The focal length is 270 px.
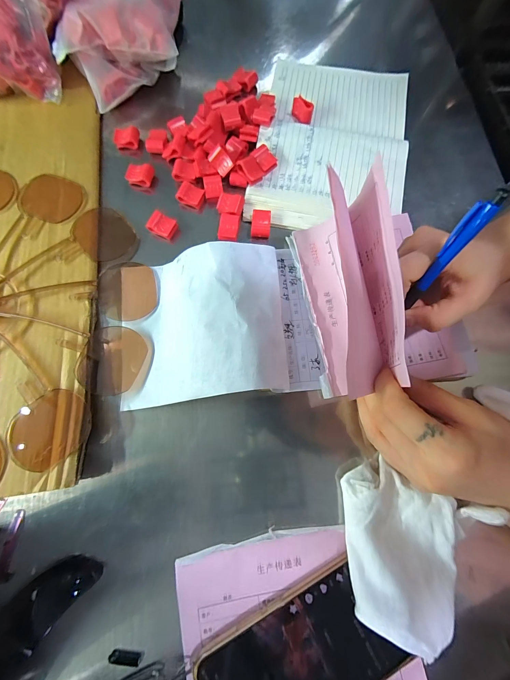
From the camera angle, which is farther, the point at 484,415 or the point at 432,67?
the point at 432,67

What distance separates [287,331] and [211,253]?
104 millimetres

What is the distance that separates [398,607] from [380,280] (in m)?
0.236

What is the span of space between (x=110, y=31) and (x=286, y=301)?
1.129 feet

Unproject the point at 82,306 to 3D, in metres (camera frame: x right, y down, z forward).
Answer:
(-0.169, -0.033, 0.265)

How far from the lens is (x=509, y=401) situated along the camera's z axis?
24.0 cm

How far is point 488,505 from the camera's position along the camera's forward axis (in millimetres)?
194

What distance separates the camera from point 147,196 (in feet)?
1.019

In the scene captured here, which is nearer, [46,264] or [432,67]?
[46,264]

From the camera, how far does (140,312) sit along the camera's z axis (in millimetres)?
273

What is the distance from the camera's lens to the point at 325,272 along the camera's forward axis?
27.6cm

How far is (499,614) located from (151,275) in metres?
0.447

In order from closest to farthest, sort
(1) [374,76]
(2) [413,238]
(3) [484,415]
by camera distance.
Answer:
(3) [484,415] < (2) [413,238] < (1) [374,76]

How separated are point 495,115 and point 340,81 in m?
0.322

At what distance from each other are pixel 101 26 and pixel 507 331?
59.3cm

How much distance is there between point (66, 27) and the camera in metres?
0.288

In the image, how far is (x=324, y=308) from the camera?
270mm

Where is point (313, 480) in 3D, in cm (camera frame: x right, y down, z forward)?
(14.6, 34.8, 67.6)

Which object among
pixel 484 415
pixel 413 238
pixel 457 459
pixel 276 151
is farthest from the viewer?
pixel 276 151

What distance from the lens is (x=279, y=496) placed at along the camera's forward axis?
0.648 meters

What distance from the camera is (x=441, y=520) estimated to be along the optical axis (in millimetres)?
205

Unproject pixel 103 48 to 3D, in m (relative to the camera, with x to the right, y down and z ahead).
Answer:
(-0.168, -0.322, 0.300)
